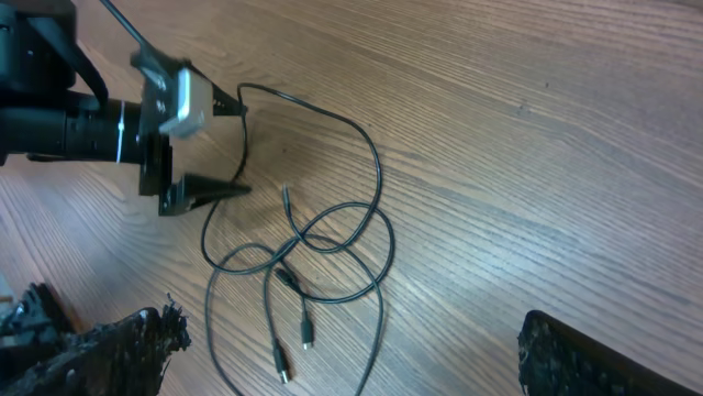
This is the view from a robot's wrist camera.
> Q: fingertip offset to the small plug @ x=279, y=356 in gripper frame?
left: 81 mm, down: 266 mm, forward: 222 mm
